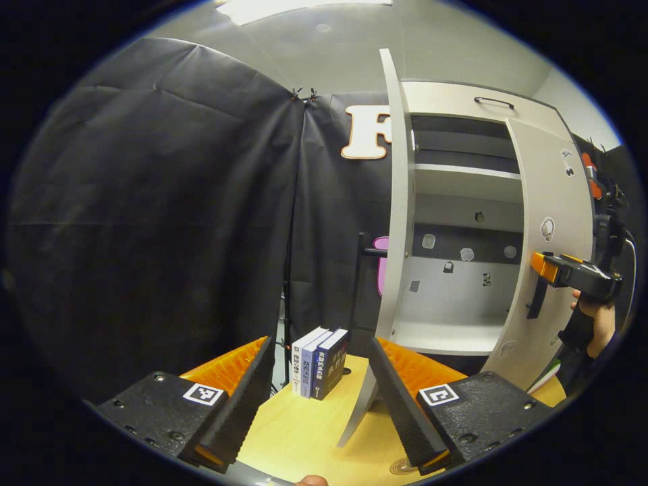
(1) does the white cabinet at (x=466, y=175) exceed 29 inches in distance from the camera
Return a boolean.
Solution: False
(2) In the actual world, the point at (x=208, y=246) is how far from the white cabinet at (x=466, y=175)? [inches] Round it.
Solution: Around 26 inches, point to point.
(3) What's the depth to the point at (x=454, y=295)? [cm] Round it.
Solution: The point at (x=454, y=295) sits about 59 centimeters away.
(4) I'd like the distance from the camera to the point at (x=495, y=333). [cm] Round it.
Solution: Estimated at 40 centimeters.
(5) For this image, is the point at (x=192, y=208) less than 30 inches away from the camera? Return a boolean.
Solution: True
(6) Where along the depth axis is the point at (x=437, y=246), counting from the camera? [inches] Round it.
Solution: I'd estimate 25 inches.
